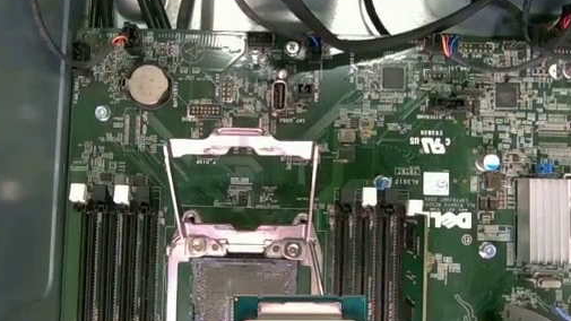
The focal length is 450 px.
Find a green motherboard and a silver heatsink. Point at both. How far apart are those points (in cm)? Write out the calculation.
Green motherboard: at (423, 131), depth ≈ 22.7 cm
Silver heatsink: at (565, 216), depth ≈ 21.5 cm
Gap across the image ≈ 7.8 cm
Depth gap = 22.7 - 21.5 = 1.2 cm
Distance = √(gap across the image² + depth gap²) = √(7.8² + 1.2²) = 7.9 cm
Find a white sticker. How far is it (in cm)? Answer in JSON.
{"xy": [435, 180], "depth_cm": 22.5}
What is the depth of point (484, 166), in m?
0.219
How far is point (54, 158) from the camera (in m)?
0.216
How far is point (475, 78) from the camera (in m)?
0.228
